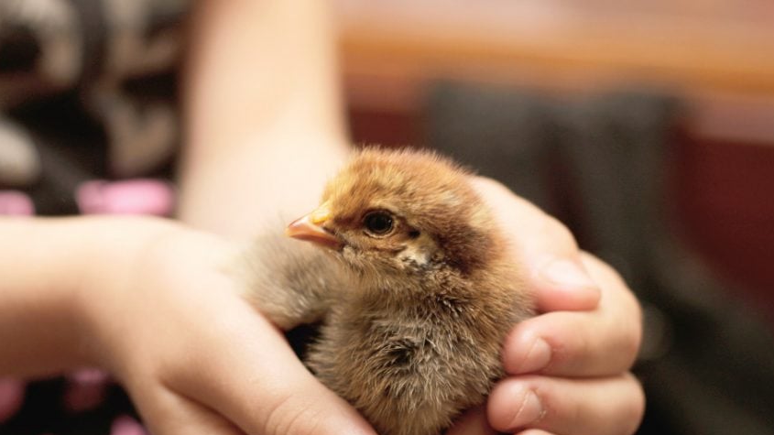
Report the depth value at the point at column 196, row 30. 401 millimetres
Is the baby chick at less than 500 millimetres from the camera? Yep
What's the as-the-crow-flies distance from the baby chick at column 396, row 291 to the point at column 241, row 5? 144 millimetres
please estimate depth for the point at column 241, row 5 396 millimetres
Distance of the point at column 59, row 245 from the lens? 310 millimetres
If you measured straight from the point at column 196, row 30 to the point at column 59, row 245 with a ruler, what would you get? 118 millimetres
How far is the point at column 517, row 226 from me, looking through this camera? 314 millimetres
